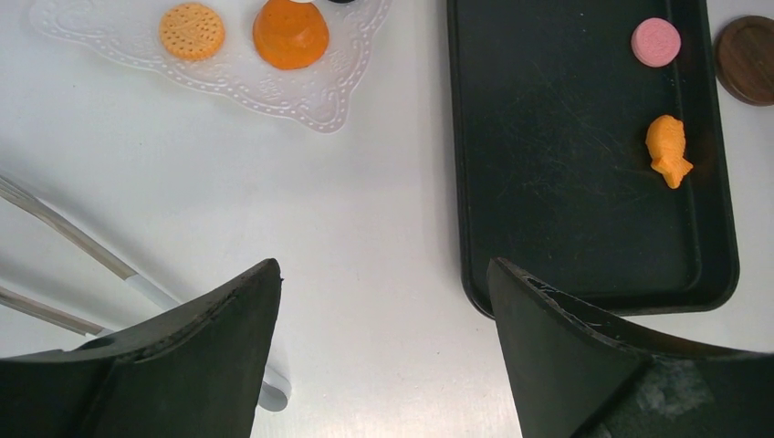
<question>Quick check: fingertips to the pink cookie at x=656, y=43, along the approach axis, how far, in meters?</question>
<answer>0.276 meters.</answer>
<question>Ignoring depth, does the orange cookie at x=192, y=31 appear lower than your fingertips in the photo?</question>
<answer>No.</answer>
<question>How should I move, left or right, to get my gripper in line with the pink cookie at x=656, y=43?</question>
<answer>Right.</answer>
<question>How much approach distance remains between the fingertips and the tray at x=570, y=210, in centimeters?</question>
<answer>14.3 centimeters.</answer>
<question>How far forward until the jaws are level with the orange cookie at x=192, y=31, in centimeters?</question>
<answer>23.2 centimeters.</answer>
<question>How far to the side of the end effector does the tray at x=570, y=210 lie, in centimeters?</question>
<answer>Right: 16.2 centimeters.</answer>
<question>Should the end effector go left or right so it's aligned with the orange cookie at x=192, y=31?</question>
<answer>Left.</answer>
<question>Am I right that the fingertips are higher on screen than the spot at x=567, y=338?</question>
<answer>Yes.</answer>
